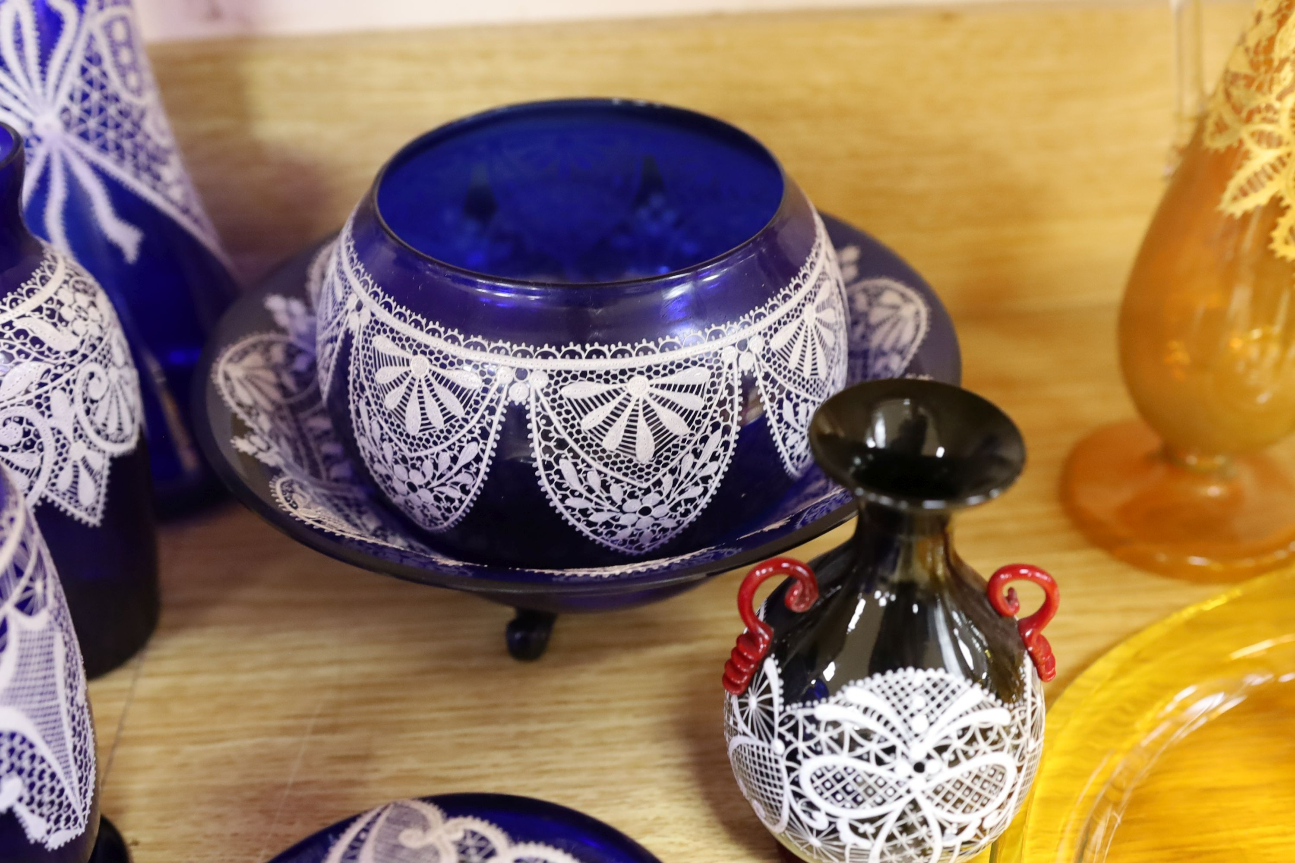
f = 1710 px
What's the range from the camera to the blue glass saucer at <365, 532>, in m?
Somewhere near 0.463 meters.

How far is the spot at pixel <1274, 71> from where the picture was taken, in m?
0.477 meters.

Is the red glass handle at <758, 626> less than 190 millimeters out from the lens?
no

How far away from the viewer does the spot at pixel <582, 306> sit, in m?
Roughly 0.429 meters from the viewpoint.

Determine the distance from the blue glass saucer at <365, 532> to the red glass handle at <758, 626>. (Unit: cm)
It comes to 11.5 centimeters.

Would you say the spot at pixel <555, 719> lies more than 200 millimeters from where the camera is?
yes

